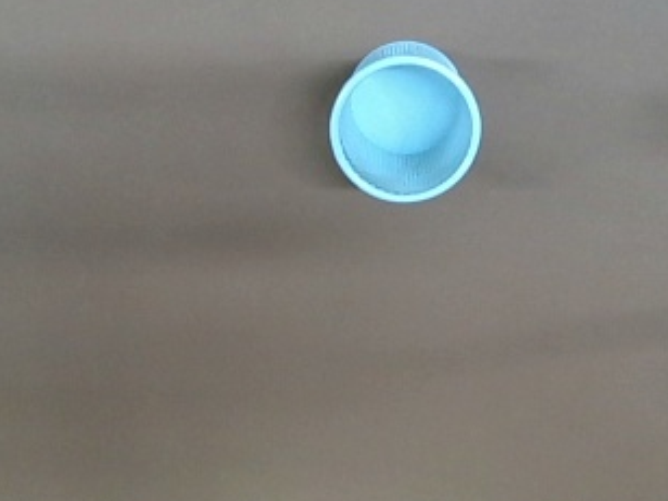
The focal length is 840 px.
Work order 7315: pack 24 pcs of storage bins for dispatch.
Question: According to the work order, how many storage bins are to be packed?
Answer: 24 pcs

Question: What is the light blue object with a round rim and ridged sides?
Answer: A cup or small container

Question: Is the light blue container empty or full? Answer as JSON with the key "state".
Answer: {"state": "empty"}

Question: I'd like the distance from the camera to the blue cup seen at 408,122. In inches, please. Round it. Leave out the unit.
Answer: 23

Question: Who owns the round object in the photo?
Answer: Can't tell from the photo.

Question: How far would I have to move to get from the blue cup seen at 408,122 to point 502,120 in a straight line? In inches, please. Round it. Leave out the unit.
Answer: 3

